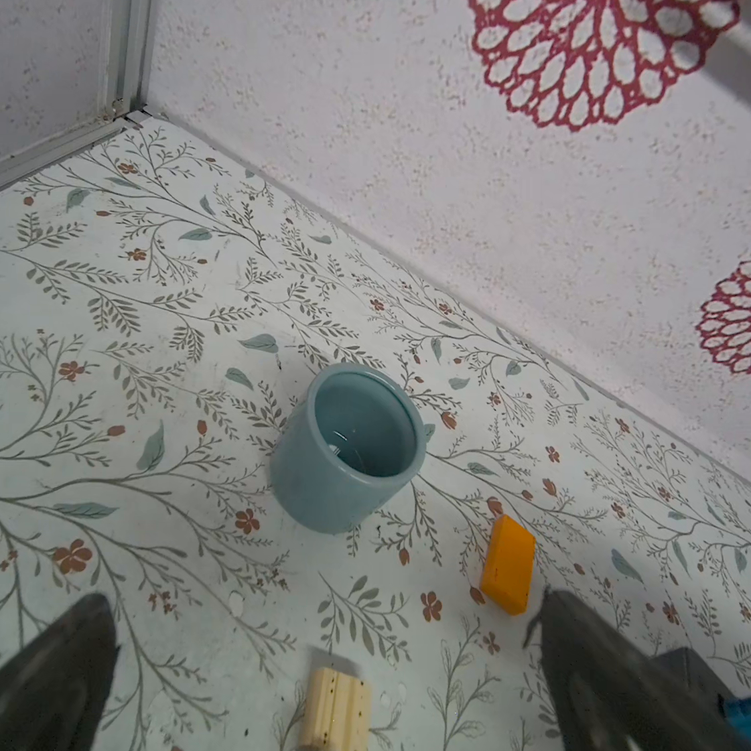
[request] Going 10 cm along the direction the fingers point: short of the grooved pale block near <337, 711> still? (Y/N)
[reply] N
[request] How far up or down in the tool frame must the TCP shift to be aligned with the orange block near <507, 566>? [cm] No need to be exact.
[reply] It's 17 cm down in the gripper's frame.
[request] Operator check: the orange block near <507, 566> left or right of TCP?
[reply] Right, judging by the image.
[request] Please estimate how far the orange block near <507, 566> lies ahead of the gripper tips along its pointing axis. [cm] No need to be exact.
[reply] The orange block near <507, 566>: 16 cm.
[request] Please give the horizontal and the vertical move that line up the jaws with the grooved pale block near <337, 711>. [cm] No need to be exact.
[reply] Roughly 0 cm right and 15 cm down.
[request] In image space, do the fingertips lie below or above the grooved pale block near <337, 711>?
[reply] In the photo, the fingertips are above the grooved pale block near <337, 711>.
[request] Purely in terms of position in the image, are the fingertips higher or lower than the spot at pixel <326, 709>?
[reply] The fingertips are higher in the image.
